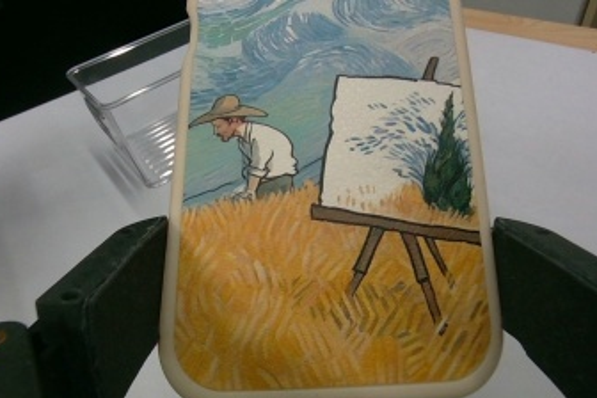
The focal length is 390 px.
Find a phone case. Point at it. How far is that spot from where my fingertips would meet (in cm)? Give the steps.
Where the fingertips would meet: at (326, 235), depth ≈ 11.2 cm
Phone case: at (329, 308), depth ≈ 8.3 cm
Forward = object depth − fingertip depth = 8.3 − 11.2 = -2.9 cm
Right of the fingertips ≈ -0.2 cm
Down from the fingertips ≈ 1.4 cm
Distance = √(forward² + right² + down²) = √((-2.9)² + (-0.2)² + 1.4²) = 3.2 cm
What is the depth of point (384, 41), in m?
0.098
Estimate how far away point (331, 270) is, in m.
0.085
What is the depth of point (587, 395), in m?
0.066
